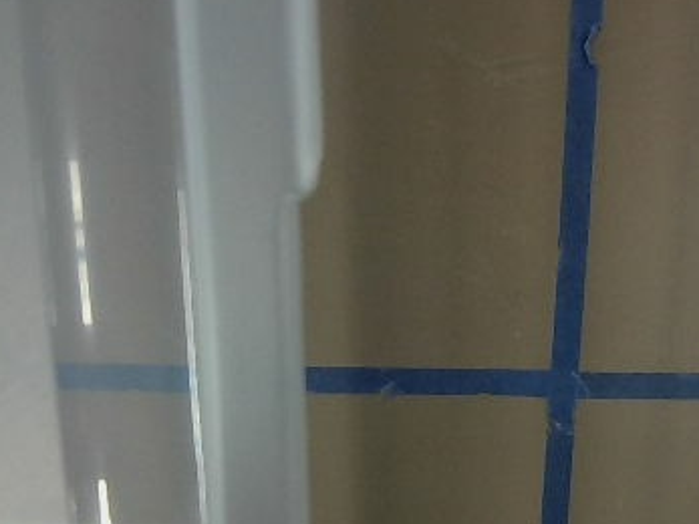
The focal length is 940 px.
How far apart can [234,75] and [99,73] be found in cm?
4.4

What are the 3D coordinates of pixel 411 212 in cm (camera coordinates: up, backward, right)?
(1.6, -31.5, 2.1)

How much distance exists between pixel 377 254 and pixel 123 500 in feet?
0.424

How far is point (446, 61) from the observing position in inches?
11.98

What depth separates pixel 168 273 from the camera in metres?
0.324

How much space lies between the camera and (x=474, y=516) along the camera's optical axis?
1.100 ft

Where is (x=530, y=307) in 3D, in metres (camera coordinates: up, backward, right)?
(-0.015, -0.318, 0.062)

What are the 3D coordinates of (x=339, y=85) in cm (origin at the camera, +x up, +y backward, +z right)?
(5.6, -30.8, -0.3)

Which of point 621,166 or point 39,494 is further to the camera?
point 39,494

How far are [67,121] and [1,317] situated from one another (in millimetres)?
71

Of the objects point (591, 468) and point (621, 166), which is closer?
point (621, 166)

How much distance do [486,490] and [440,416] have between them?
3.4 cm

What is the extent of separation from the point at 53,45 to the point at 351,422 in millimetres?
157

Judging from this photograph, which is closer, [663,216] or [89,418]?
[663,216]

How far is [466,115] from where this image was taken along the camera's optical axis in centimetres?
30.7

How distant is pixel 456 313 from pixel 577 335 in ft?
0.141

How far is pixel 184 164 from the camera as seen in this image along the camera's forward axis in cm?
31.6

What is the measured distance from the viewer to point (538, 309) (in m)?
0.318

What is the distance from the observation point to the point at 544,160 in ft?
1.012

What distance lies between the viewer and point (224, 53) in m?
0.302

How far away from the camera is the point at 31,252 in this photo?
32.5 cm
